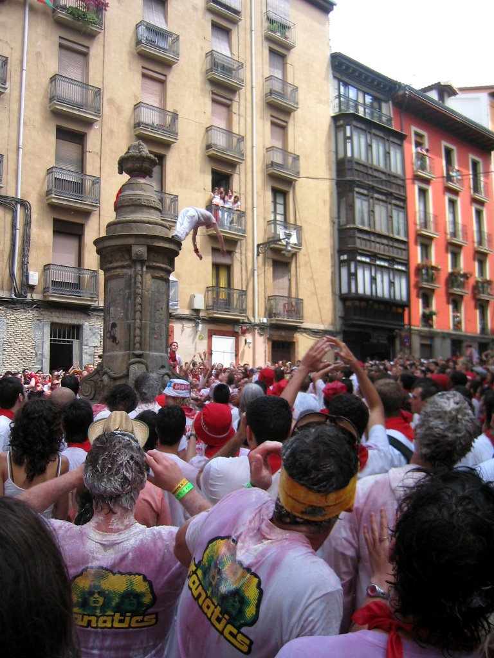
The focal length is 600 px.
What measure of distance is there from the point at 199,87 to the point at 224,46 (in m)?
2.87

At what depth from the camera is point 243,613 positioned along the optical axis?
173cm

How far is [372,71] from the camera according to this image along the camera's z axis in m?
31.1

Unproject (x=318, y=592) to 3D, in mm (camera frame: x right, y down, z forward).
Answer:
(197, 726, 1644)

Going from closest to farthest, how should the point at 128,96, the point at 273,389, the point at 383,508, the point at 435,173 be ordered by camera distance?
1. the point at 383,508
2. the point at 273,389
3. the point at 128,96
4. the point at 435,173

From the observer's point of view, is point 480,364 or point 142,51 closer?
point 480,364

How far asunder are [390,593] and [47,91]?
2187cm

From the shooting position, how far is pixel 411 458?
3127 millimetres

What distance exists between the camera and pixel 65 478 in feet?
8.44

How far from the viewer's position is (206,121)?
80.5ft

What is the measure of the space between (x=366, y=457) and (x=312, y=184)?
26410 mm

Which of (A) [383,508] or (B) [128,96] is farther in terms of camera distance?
(B) [128,96]

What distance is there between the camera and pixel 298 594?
5.42ft

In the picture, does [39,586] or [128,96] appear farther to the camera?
[128,96]

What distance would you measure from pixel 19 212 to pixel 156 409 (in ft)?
51.9

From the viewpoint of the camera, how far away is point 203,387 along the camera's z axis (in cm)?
973

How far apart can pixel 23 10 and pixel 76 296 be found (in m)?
9.71

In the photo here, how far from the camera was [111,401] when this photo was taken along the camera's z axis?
200 inches

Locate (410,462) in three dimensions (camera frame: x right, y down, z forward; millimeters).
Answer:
(864, 708, 3156)

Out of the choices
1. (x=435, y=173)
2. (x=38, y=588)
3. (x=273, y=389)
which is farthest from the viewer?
(x=435, y=173)

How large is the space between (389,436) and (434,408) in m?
1.02

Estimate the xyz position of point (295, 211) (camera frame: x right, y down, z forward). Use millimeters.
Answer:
(2240, -5445, 27578)

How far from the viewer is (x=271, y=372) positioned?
8609 millimetres
